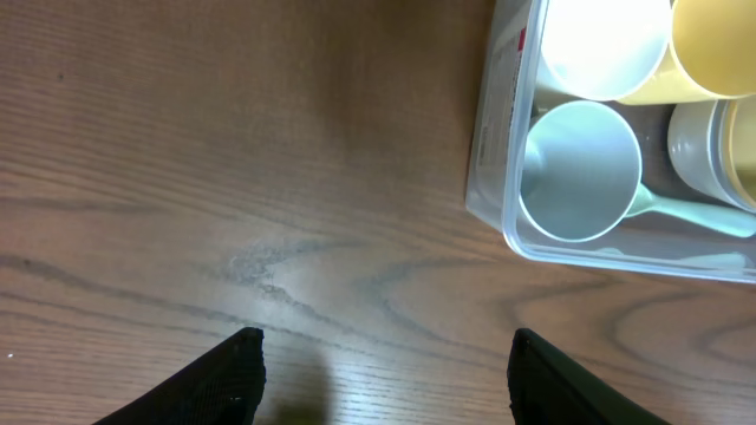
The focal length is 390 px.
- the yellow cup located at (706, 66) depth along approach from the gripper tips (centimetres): 17.3
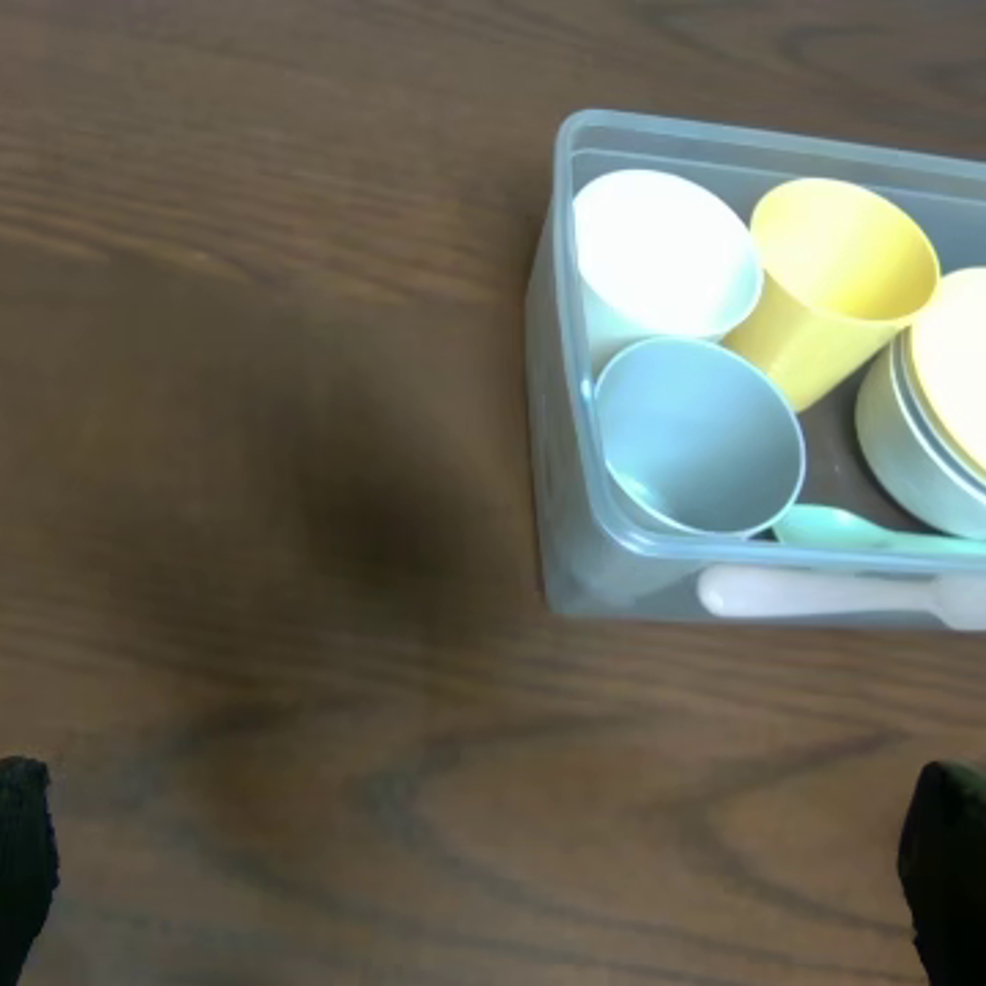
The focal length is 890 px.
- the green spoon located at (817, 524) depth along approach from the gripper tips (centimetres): 26.8
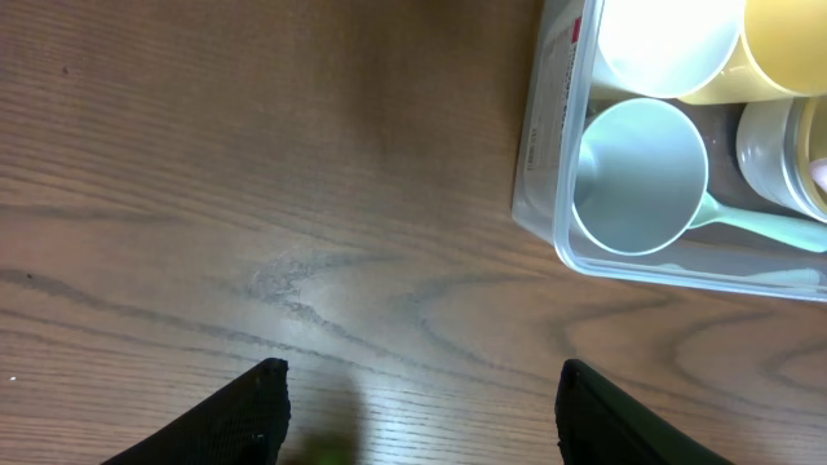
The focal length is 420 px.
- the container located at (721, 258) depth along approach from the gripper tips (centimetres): 20.2
